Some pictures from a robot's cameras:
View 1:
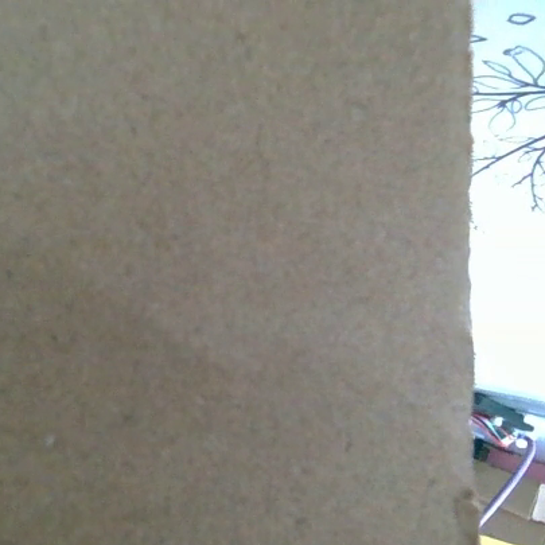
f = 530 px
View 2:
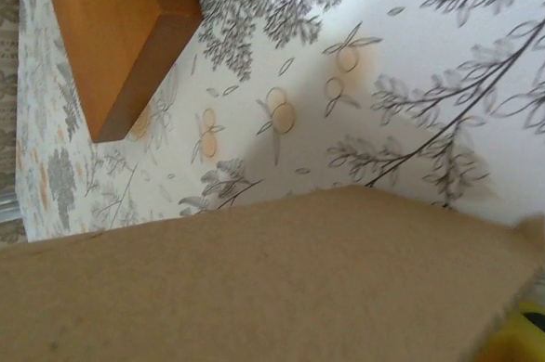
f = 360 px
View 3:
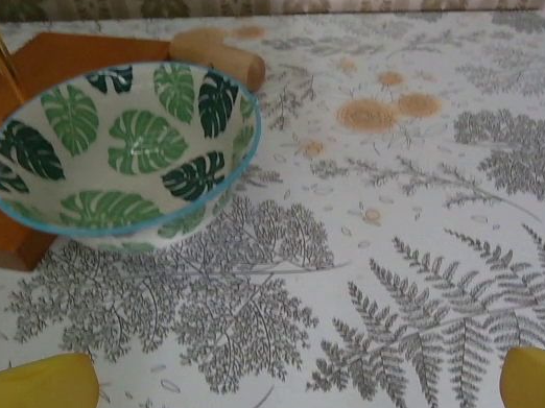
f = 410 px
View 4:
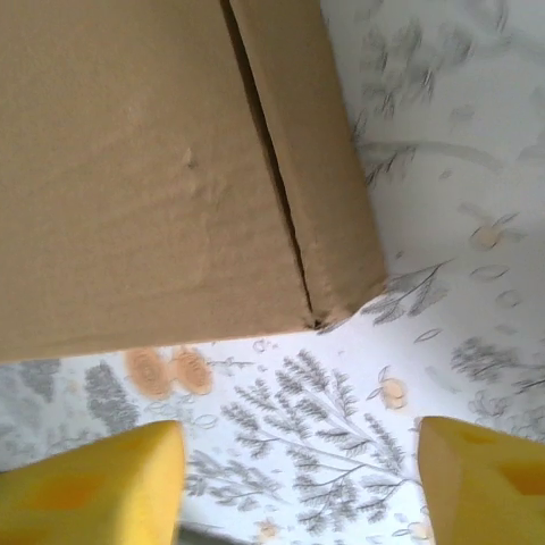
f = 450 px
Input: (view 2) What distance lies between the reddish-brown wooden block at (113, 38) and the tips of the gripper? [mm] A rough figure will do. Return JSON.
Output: {"value_mm": 133}
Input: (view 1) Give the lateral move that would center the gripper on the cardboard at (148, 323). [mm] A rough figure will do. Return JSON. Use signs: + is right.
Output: {"right_mm": -6}
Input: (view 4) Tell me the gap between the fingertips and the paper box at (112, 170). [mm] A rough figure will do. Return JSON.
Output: {"value_mm": 123}
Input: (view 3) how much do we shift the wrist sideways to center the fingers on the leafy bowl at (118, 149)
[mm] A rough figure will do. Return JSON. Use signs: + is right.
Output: {"right_mm": -101}
